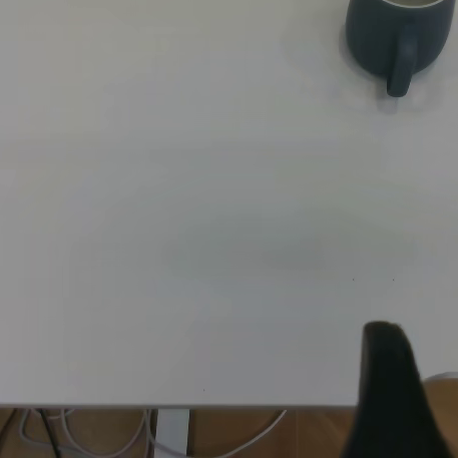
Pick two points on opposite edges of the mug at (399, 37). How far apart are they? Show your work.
True span ≈ 8.5 cm
Edges: (346, 37), (446, 37)
Span in the image = 446 - 346 = 100 px
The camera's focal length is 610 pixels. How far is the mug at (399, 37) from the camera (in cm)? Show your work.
Distance = focal length · true span / span in the image = 610 · 8.5 / 100 = 51.9 cm
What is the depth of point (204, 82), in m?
0.548
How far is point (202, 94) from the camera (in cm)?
54.2
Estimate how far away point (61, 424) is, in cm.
131.0
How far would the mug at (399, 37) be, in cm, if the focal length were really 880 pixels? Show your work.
Distance = focal length · true span / span in the image = 880 · 8.5 / 100 = 74.8 cm
